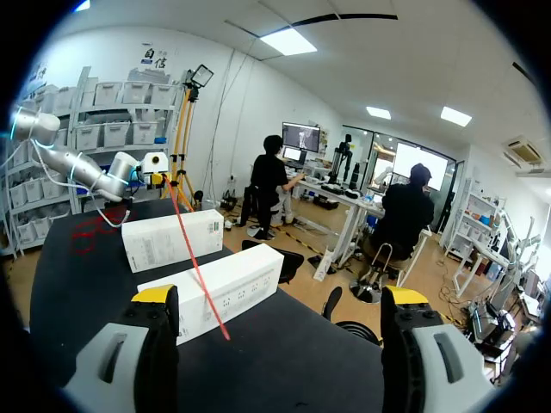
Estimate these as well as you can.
In camera coordinates, the surface at <216, 169> has a depth of 2.73 meters.
The surface at <260, 77> lies at roughly 2.56 meters from the camera.
Of the pair the surface at <260, 159> and the surface at <348, 143>, the one farther out is the surface at <348, 143>.
Seen from the camera, the surface at <399, 188> lies at a depth of 1.17 meters.
The estimated distance from the surface at <260, 77> to the surface at <216, 169> is 1.84 meters.
From the camera, the surface at <232, 145> is more distant than the surface at <348, 238> by 0.92 meters.
